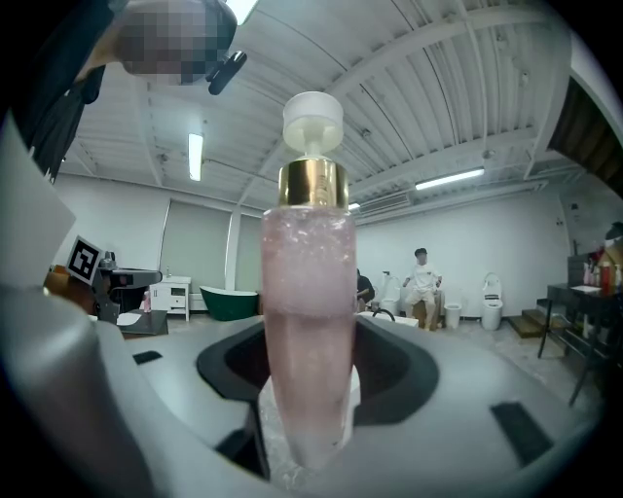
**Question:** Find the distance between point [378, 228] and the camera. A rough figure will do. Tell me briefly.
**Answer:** About 4.0 metres.

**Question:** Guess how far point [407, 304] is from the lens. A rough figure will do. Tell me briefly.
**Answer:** The depth is 2.3 metres.

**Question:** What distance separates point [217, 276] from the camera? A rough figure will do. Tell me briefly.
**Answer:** Roughly 3.2 metres.

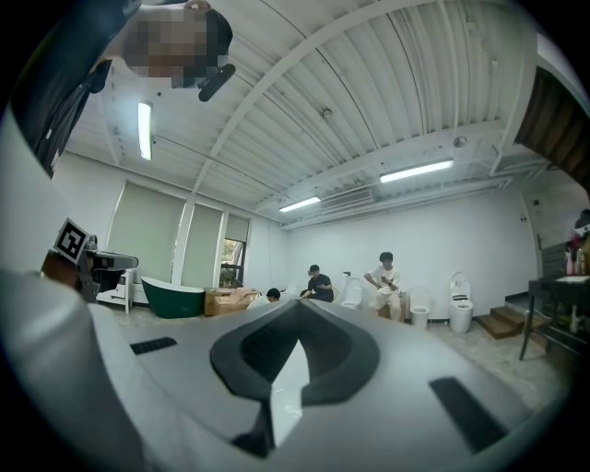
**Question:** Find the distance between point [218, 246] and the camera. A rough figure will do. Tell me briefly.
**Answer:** About 3.4 metres.

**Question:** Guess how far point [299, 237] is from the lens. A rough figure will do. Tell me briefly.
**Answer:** The depth is 4.7 metres.

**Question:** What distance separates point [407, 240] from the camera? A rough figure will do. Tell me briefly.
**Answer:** Roughly 2.6 metres.

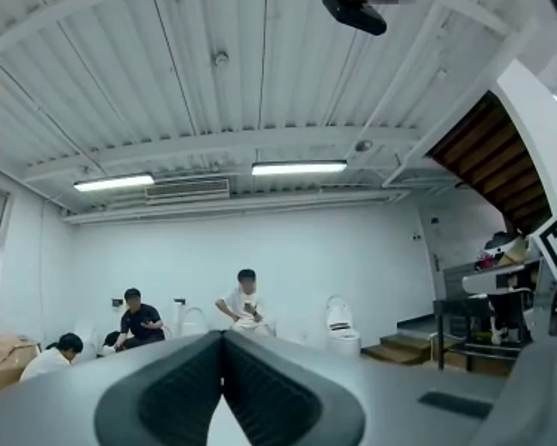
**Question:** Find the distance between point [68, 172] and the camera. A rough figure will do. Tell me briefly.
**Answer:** About 2.0 metres.

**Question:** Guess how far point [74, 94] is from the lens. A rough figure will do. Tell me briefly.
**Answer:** The depth is 1.3 metres.

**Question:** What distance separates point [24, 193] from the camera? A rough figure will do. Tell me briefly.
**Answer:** Roughly 2.0 metres.

